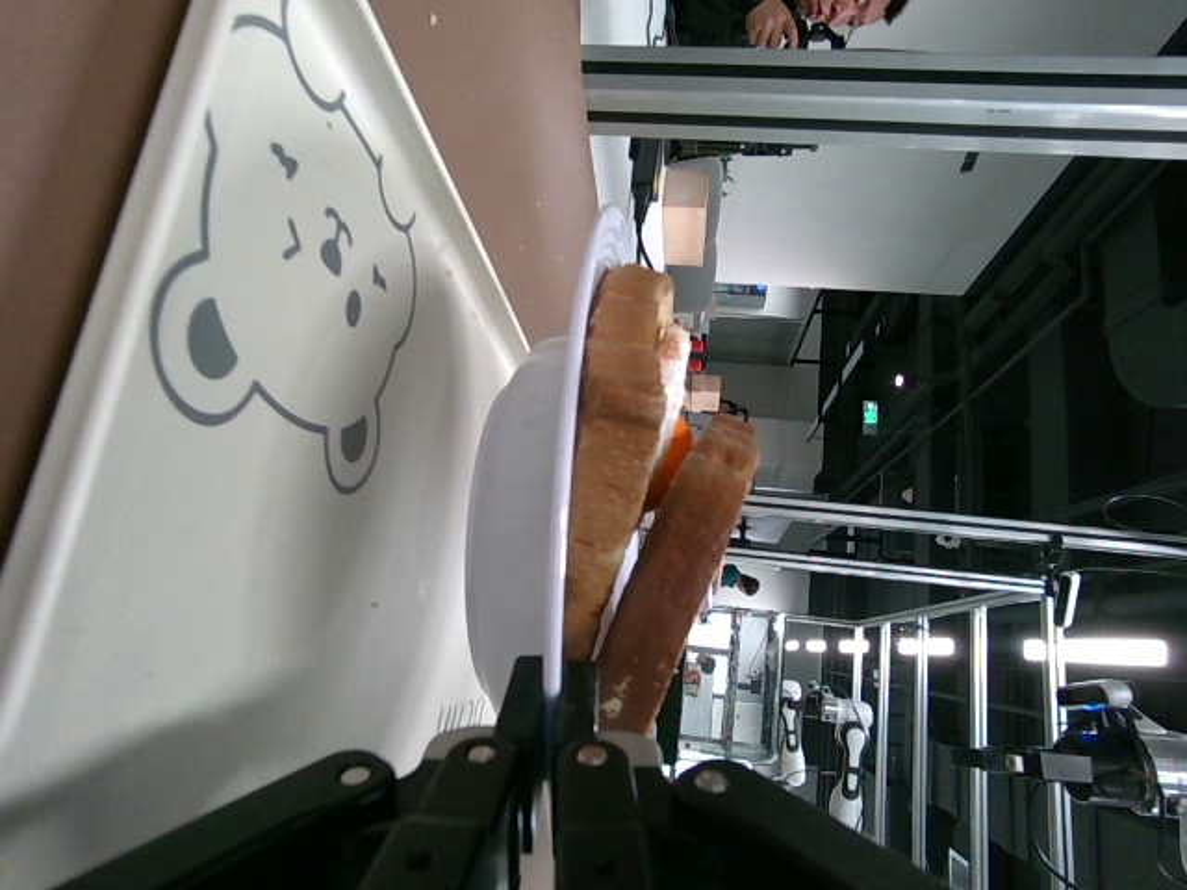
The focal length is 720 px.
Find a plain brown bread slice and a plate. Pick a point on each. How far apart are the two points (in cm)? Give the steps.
Plain brown bread slice: pixel (687, 546), depth ≈ 16.1 cm
Plate: pixel (516, 533), depth ≈ 16.4 cm
Gap across the image ≈ 3.9 cm
Depth gap = 16.4 - 16.1 = 0.3 cm
Total distance = sqrt(gap across the image^2 + depth gap^2) = sqrt(3.9^2 + 0.3^2) = 3.9 cm
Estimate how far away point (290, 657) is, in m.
0.191
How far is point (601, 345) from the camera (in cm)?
14.8
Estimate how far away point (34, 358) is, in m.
0.113
